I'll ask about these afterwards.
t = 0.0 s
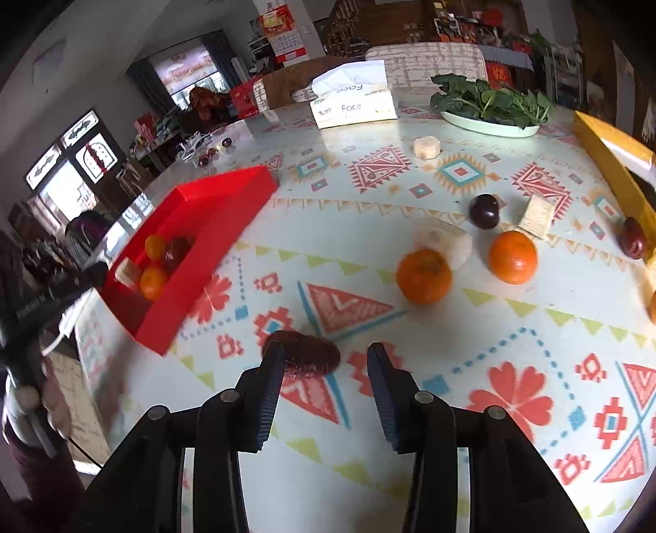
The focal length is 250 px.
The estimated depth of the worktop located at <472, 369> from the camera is 11.5 cm.
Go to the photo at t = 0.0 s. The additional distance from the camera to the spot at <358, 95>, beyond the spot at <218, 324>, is 12.1 cm.
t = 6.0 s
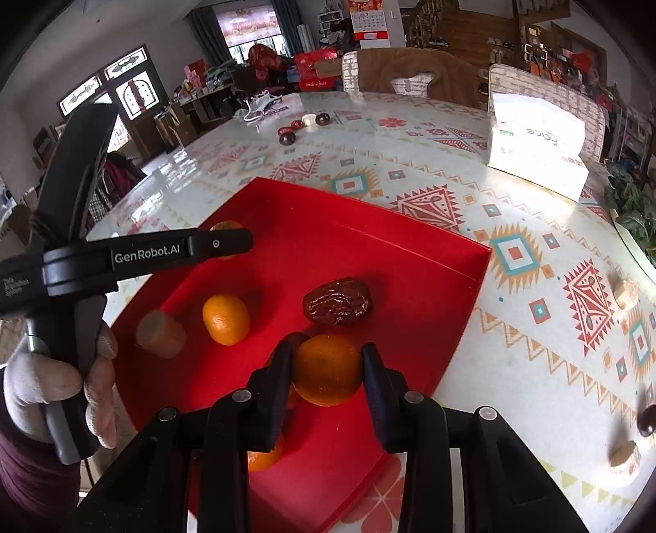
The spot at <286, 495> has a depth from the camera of 10.6 cm.
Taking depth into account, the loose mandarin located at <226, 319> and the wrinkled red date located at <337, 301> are 7.1 cm apart.
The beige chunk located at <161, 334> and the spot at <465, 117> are 56.7 cm apart.
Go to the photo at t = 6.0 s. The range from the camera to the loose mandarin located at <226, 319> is 15.2 cm.
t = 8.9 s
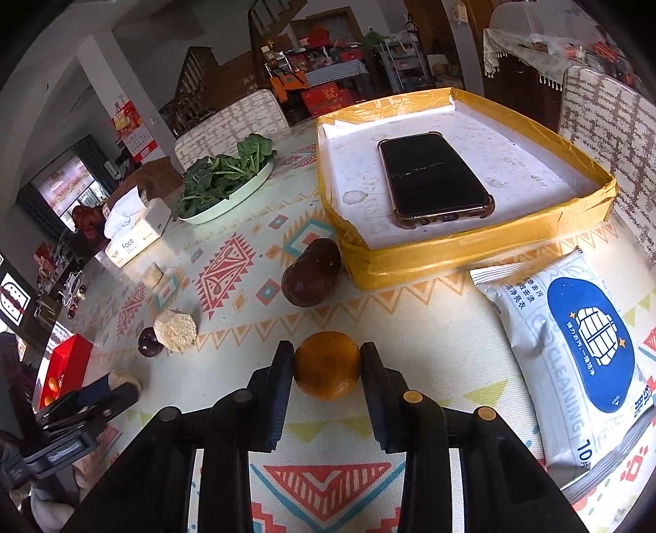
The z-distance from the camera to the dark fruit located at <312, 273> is 14.6 cm.
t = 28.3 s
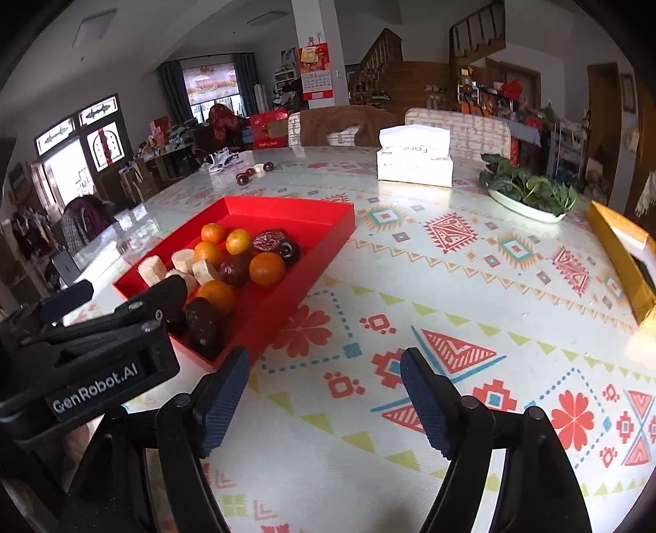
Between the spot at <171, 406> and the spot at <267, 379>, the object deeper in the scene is the spot at <267, 379>.
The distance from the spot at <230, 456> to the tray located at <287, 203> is 30.3 cm.
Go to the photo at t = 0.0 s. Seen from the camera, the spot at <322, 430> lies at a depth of 12.2 cm.
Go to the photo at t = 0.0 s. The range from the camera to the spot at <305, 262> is 20.2 cm.
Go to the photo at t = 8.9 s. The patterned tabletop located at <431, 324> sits 12.8 cm from the camera.
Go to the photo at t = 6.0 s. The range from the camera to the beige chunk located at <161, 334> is 15.7 cm.
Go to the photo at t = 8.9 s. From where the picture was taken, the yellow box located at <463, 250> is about 11.8 cm away.
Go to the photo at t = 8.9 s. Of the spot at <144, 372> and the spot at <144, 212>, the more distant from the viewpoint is the spot at <144, 212>.
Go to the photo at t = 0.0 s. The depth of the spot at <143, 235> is 34.1 cm.
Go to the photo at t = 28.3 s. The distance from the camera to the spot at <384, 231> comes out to 30.3 cm.
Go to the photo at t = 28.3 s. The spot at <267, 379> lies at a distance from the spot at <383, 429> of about 9.0 cm.
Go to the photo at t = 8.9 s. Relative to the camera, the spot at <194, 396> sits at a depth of 15.3 cm.
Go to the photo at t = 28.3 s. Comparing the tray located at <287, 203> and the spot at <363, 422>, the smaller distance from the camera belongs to the spot at <363, 422>.
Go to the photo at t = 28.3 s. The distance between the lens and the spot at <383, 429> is 13.6 cm.
